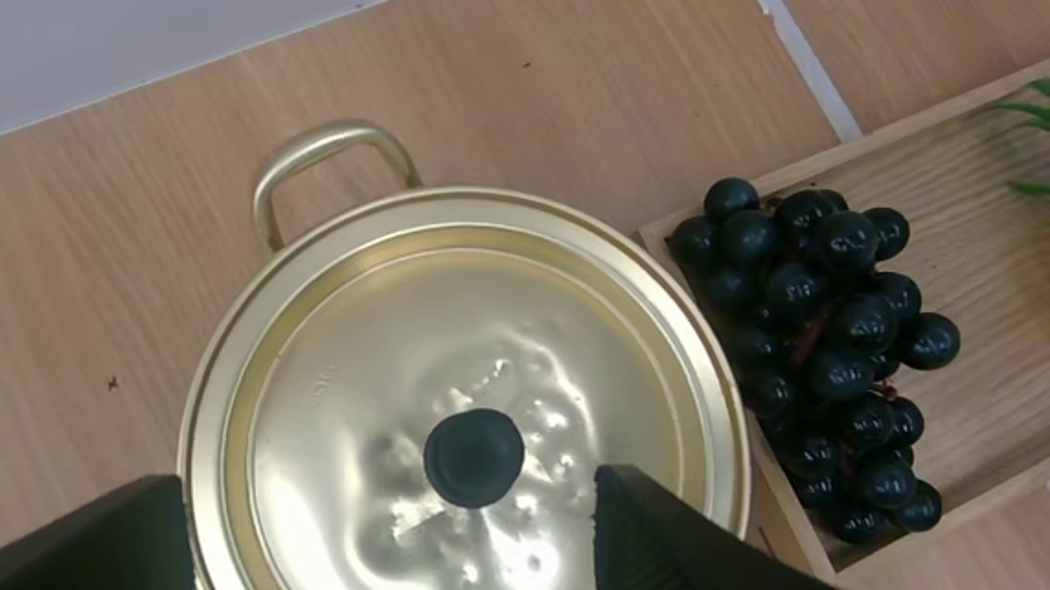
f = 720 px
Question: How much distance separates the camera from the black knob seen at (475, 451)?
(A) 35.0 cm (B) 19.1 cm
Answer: B

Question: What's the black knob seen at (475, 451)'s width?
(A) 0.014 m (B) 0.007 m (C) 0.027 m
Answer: C

